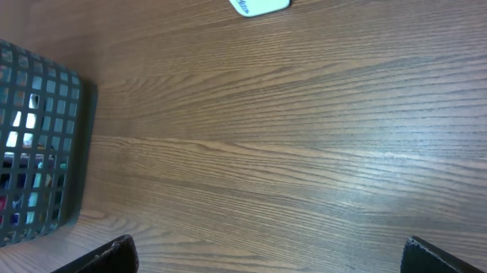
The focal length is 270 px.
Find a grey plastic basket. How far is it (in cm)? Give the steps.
Position in the image: (47, 99)
Edge pixels: (48, 60), (48, 232)
Apparent size = 232 − 60 = 172 px
Real size ≈ 34.3 cm
Depth = focal length × real size ÷ apparent size = 270 × 34.3 ÷ 172 = 53.8 cm
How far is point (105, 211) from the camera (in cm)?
56.6
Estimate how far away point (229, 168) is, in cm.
43.9
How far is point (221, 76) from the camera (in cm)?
46.4
